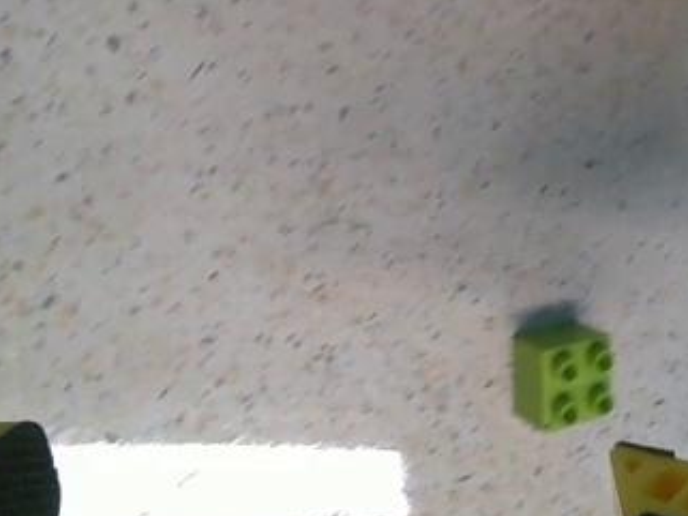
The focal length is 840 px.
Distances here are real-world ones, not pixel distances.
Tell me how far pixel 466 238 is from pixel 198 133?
102 millimetres

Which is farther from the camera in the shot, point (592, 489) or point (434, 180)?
point (592, 489)

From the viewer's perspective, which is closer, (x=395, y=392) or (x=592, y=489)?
(x=395, y=392)

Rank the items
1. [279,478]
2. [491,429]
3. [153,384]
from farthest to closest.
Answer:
[491,429] → [279,478] → [153,384]

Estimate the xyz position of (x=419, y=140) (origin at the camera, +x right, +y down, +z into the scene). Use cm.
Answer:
(2.6, -4.0, 28.0)

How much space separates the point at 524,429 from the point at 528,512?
0.034 metres

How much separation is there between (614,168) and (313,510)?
0.167 meters

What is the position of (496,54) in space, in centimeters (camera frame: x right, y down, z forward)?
(5.4, -7.2, 28.6)

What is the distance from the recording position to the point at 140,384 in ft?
0.847

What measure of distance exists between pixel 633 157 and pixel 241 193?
6.25 inches

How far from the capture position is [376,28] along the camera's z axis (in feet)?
0.873

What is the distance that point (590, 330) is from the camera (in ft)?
1.024

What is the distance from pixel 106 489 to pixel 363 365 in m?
0.087

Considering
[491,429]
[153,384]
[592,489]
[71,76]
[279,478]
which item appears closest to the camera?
[71,76]

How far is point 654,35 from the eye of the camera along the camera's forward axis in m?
0.313

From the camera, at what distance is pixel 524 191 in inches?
11.86

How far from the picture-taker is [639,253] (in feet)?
1.082

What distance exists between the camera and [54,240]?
241 mm

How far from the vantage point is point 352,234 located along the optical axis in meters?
0.277

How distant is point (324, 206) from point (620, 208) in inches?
4.95

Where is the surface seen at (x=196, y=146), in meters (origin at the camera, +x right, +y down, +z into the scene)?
(-0.044, -0.033, 0.251)

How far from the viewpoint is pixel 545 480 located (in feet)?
1.083

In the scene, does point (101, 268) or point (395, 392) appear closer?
point (101, 268)
